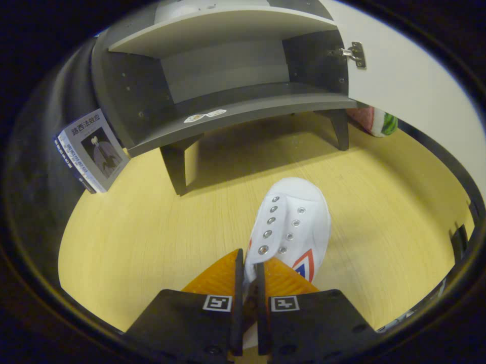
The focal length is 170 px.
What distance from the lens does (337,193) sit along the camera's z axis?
0.217m

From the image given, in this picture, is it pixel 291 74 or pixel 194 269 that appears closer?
pixel 194 269

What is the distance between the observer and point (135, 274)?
0.169 metres

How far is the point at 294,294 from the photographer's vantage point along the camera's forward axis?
72 mm

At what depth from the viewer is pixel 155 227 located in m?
0.232

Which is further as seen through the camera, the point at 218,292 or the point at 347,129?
the point at 347,129

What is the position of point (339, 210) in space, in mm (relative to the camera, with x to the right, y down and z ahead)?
(131, 43, 196)

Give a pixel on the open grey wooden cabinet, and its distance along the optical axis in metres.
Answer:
[230, 76], 0.365 metres

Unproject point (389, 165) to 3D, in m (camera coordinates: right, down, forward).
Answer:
(0.291, -0.044, 0.234)

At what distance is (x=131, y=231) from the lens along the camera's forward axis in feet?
0.760

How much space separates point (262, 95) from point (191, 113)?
0.129 m

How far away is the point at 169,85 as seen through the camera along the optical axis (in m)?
0.336

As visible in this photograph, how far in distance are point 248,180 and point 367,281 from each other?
245 mm

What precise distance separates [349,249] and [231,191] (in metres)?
0.196

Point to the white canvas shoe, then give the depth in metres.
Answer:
(291, 222), 0.143 metres

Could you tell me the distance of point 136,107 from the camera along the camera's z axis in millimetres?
183

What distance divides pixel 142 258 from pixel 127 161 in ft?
1.334

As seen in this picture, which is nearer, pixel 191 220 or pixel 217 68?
pixel 191 220

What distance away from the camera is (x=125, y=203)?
0.290 metres
